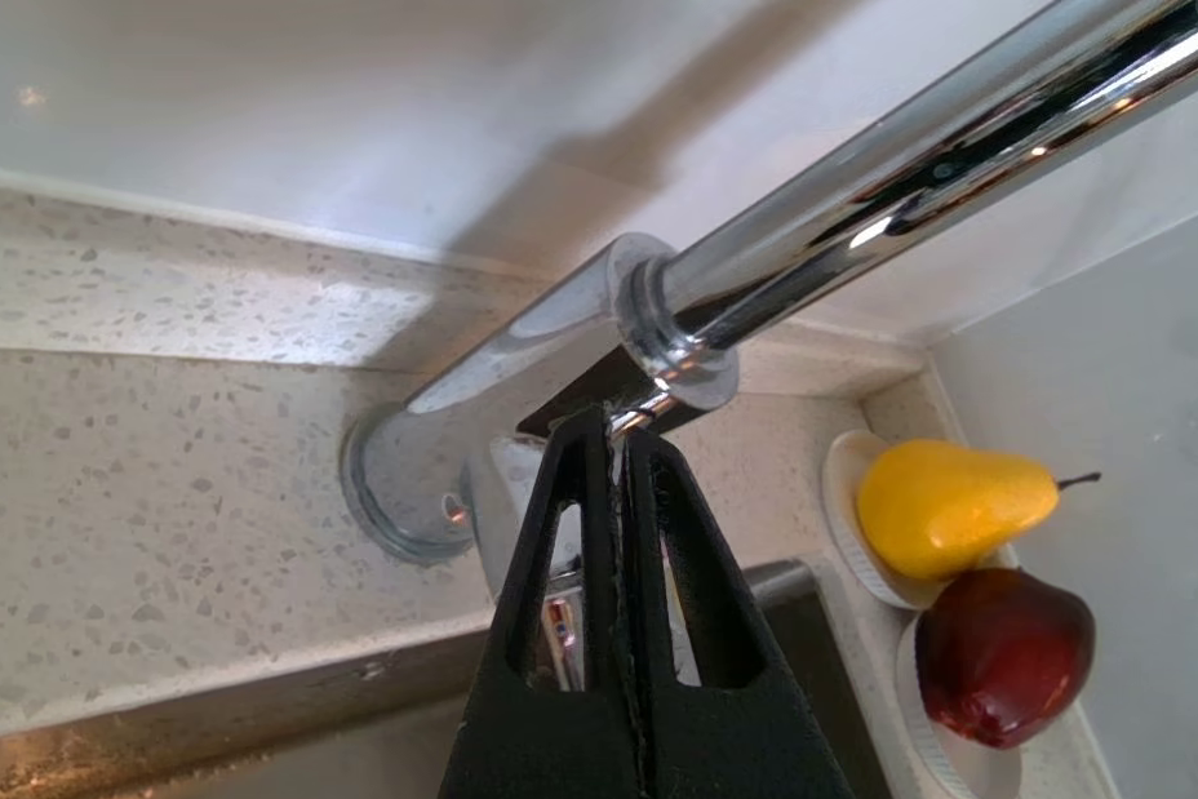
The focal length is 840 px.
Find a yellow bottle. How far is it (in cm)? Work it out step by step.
Pixel: (952, 498)
Edge pixels: (962, 571), (984, 450)
Apparent size = sqrt((984 - 962)**2 + (571 - 450)**2) = 123 px
Actual size ~ 6.2 cm
Depth = focal length * actual size / apparent size = 840 * 6.2 / 123 = 42.3 cm
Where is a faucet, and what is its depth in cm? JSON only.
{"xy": [619, 343], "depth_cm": 18.5}
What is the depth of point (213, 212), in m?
0.186
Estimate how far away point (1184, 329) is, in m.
0.417
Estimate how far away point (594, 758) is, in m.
0.082
